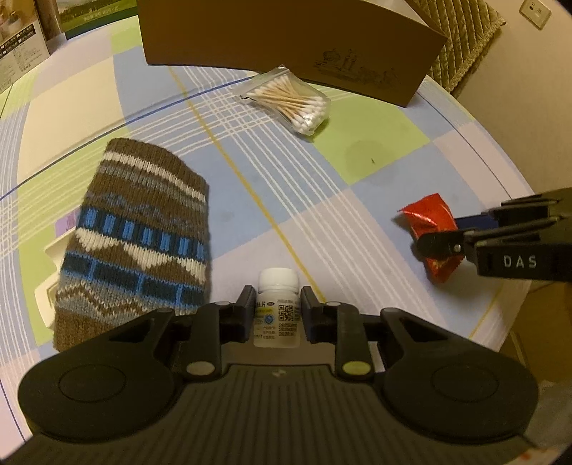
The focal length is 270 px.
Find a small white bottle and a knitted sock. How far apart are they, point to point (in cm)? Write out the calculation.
Small white bottle: at (277, 311), depth: about 13.7 cm
Knitted sock: at (139, 236), depth: about 13.8 cm
Difference in the image plane: about 8.8 cm
Depth difference = 13.8 - 13.7 = 0.1 cm
Distance = sqrt(difference in the image plane^2 + depth difference^2) = sqrt(8.8^2 + 0.1^2) = 8.8 cm
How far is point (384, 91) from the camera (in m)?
0.272
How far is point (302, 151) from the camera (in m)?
0.231
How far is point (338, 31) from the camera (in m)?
0.213
